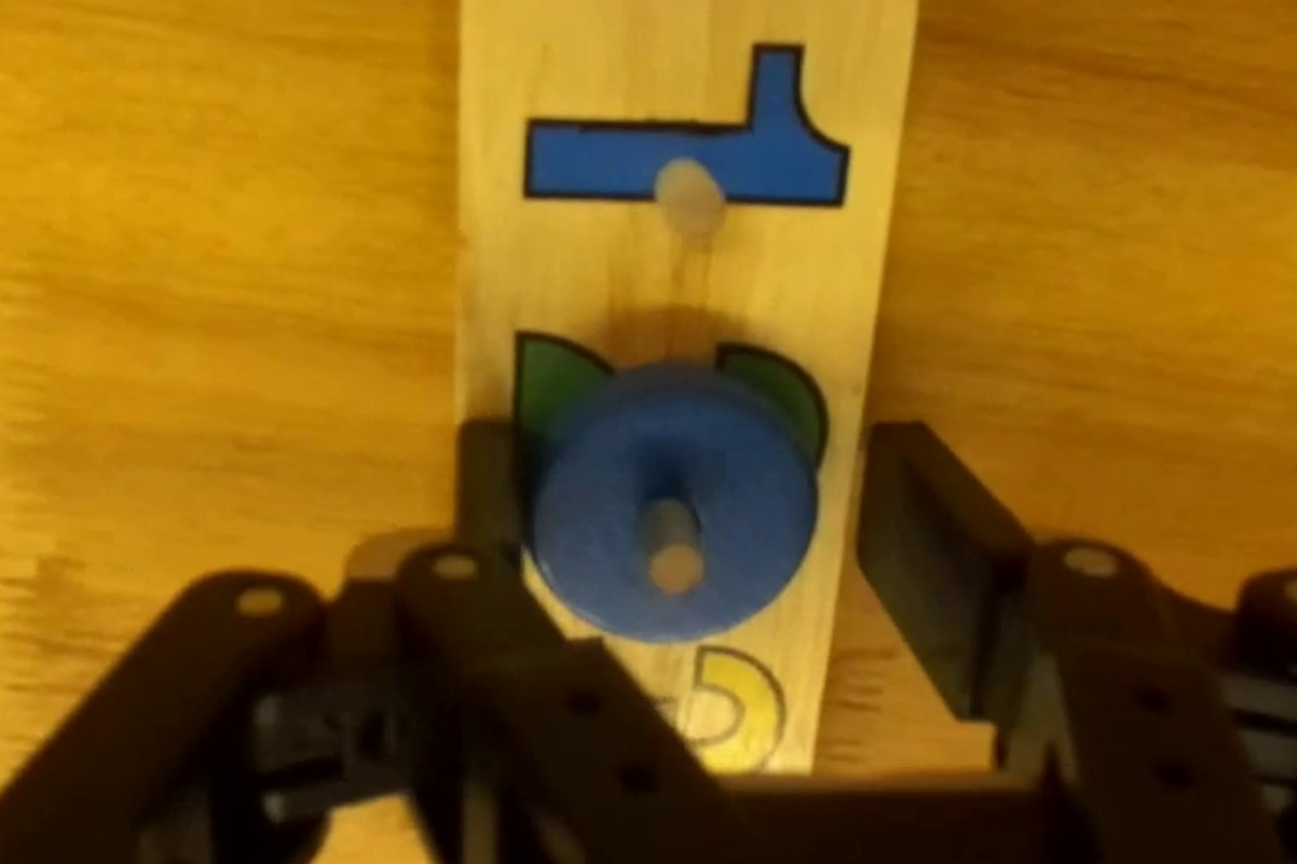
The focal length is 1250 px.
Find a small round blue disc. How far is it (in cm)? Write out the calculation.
Pixel: (673, 443)
Edges: (674, 364), (674, 639)
Apparent size = 639 - 364 = 275 px
Real size ≈ 3.6 cm
Depth = focal length * real size / apparent size = 1250 * 3.6 / 275 = 16.4 cm
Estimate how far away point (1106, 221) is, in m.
0.17
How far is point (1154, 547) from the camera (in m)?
0.18
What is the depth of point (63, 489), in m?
0.19
